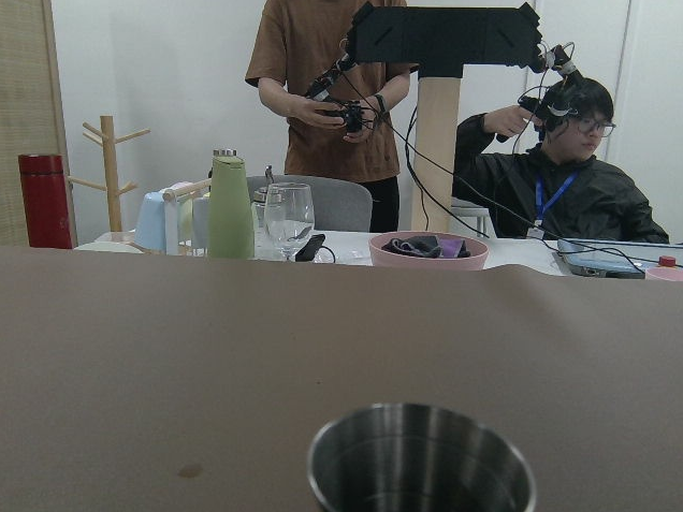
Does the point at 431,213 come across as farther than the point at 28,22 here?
No

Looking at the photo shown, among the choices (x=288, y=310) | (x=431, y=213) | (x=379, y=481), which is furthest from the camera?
(x=431, y=213)

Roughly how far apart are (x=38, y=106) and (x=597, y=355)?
1864 mm

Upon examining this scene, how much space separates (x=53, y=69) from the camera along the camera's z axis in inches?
68.20

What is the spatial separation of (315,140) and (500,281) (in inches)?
43.84

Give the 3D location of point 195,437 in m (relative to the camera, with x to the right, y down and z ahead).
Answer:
(-0.088, 0.110, 0.302)

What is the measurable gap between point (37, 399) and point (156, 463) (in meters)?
0.118

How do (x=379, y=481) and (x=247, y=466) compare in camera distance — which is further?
(x=247, y=466)

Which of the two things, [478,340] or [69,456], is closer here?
[69,456]

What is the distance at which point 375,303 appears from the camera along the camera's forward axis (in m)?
0.532

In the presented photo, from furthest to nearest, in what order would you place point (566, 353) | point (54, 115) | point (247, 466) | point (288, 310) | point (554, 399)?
point (54, 115)
point (288, 310)
point (566, 353)
point (554, 399)
point (247, 466)

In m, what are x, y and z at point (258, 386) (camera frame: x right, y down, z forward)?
(-0.060, 0.095, 0.360)

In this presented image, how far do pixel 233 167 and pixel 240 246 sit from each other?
115mm

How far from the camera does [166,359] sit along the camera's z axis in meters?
0.398

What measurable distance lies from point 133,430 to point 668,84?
277.0 cm

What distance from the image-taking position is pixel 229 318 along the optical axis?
18.97 inches

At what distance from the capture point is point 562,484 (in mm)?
270

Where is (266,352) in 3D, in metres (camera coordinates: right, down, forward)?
(-0.062, 0.080, 0.413)

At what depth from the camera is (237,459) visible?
0.283 meters

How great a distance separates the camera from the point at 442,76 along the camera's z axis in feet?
3.833

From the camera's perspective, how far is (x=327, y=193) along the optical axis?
54.87 inches

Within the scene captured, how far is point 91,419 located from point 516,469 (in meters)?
0.290

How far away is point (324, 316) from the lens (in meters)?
0.495
